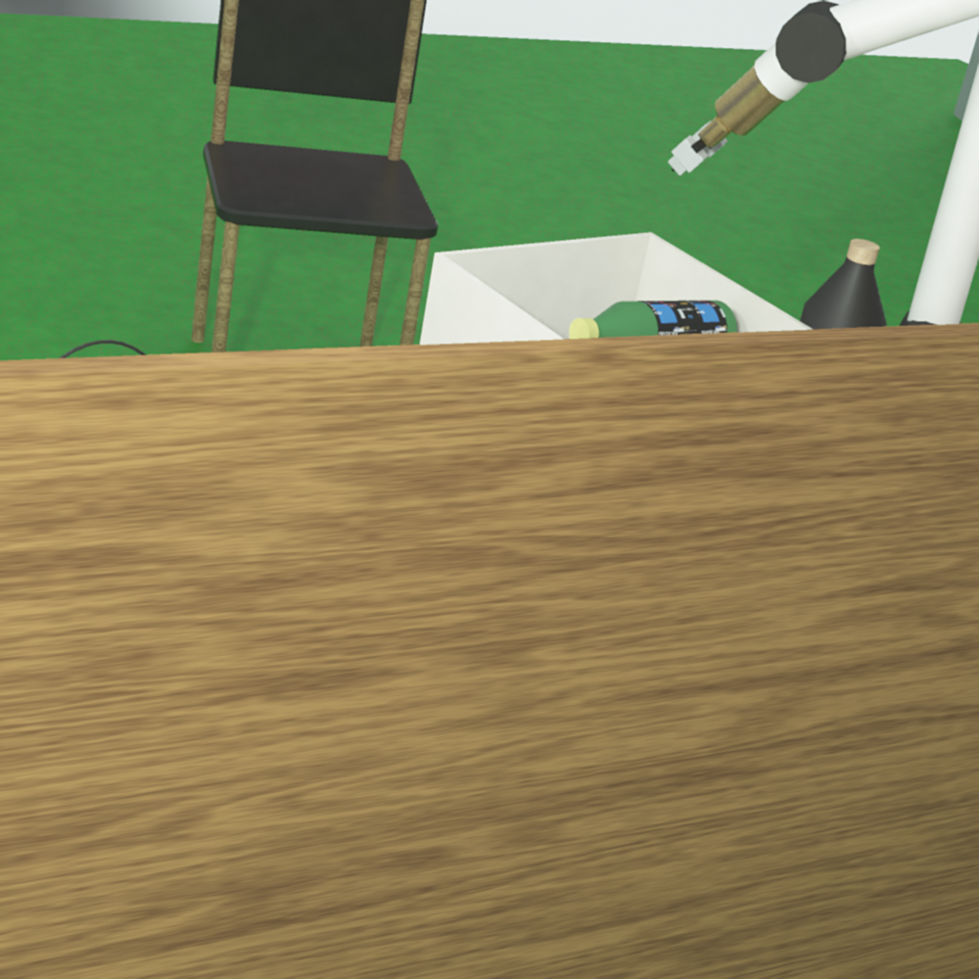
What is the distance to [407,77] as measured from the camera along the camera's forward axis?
3.77 meters

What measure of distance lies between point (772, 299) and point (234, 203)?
1.85 metres

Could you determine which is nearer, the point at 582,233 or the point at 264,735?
the point at 264,735

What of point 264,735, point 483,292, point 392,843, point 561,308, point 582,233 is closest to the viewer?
point 264,735

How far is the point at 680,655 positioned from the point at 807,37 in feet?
2.97

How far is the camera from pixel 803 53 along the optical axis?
2.04m

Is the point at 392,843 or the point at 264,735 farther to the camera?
the point at 392,843

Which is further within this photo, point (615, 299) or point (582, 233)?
point (582, 233)

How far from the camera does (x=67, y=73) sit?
549.2 centimetres

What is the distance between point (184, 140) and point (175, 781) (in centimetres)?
410.4

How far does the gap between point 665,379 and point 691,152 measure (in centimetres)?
94.2

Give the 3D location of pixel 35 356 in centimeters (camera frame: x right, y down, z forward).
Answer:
(-95.7, -28.0, 376.8)

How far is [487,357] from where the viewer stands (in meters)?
1.20

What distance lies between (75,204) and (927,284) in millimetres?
2931

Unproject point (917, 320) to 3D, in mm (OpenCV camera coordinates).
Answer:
(519, -205, 2166)

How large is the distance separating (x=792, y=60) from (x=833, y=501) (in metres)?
0.81

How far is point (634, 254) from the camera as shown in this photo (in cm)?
203.2

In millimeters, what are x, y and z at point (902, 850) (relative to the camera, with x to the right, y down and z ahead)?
(393, 343, 1700)

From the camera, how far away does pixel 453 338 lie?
73.42 inches

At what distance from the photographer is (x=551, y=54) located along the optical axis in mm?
6690

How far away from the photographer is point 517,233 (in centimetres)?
492.6

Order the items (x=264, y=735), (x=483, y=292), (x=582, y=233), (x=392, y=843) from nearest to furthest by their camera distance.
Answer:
1. (x=264, y=735)
2. (x=392, y=843)
3. (x=483, y=292)
4. (x=582, y=233)

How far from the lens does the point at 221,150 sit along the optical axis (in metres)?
3.72
